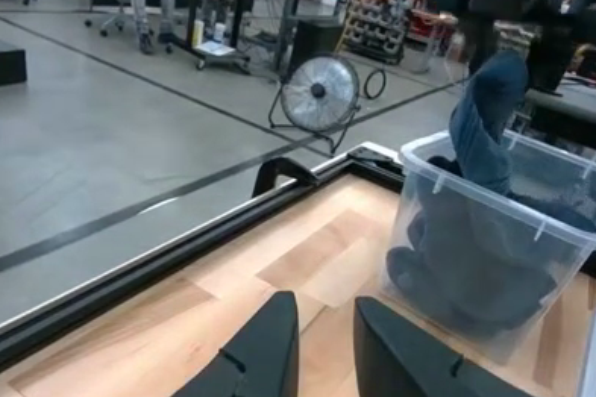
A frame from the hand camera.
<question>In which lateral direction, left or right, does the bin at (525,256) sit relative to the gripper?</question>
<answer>right</answer>
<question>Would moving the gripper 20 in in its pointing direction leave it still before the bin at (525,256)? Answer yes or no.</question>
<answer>no</answer>
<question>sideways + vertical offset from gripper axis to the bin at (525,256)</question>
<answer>6.8 in right, 3.6 in down</answer>
